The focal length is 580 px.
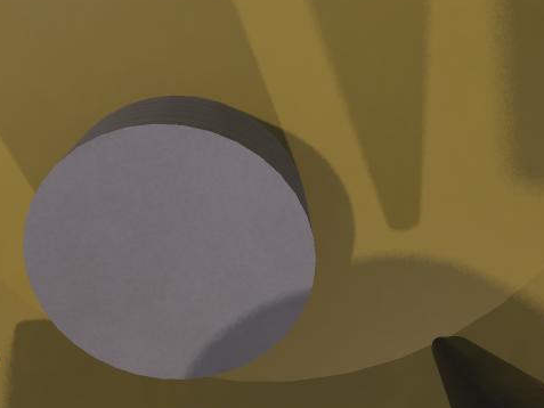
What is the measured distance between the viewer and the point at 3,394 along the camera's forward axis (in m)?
0.137

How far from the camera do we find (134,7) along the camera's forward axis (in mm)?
108

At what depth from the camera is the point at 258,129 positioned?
112 mm

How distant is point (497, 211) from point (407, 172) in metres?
0.023

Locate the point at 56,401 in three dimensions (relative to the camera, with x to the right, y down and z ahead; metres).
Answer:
(-0.052, 0.048, 0.139)

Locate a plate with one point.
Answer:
[389, 132]

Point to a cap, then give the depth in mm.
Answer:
[172,239], 105 mm

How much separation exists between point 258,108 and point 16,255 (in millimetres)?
64

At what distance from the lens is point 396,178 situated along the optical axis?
0.403 feet

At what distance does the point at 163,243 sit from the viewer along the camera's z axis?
0.344ft

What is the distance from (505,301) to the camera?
13.6 cm

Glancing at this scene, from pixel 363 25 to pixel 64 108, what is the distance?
61mm

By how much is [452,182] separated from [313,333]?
0.048 metres

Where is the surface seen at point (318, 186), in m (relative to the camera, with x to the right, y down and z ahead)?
(0.010, -0.004, 0.123)

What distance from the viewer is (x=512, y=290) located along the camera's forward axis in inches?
5.30

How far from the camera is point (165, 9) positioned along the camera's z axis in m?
0.108
